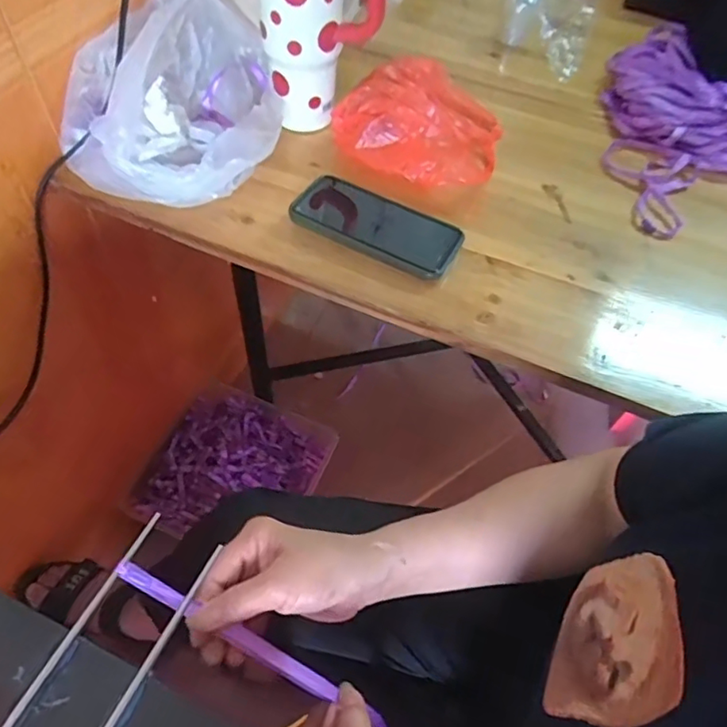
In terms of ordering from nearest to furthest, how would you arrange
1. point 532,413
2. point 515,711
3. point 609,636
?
point 609,636 → point 515,711 → point 532,413

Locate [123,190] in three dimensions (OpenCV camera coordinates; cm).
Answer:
(-23.5, -17.0, 55.8)

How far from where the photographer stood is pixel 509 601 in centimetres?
49.7

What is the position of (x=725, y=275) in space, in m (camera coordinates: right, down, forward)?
(0.361, -0.087, 0.566)

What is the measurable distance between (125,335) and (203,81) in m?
0.419

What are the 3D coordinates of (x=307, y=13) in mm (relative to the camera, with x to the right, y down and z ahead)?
(-54, -336, 547)

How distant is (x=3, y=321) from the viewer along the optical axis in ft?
2.044

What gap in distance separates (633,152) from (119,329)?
74.4 centimetres

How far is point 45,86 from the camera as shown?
558mm

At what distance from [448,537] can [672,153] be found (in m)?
0.528

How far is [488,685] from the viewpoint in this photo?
1.560 ft

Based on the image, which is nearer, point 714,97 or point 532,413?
point 714,97

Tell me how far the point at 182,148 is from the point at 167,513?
0.663 meters

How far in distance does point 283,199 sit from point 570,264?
29.5 cm

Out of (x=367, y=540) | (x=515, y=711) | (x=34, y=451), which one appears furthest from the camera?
(x=34, y=451)

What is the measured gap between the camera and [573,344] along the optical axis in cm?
50.5

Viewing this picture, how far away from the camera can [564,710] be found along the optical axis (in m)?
0.317

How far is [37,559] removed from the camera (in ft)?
2.916

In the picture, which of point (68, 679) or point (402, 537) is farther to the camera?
point (402, 537)

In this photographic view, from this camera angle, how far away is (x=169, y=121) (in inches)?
22.44

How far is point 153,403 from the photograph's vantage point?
99.9 cm

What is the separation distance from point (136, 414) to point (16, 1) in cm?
62.9

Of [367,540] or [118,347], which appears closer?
[367,540]
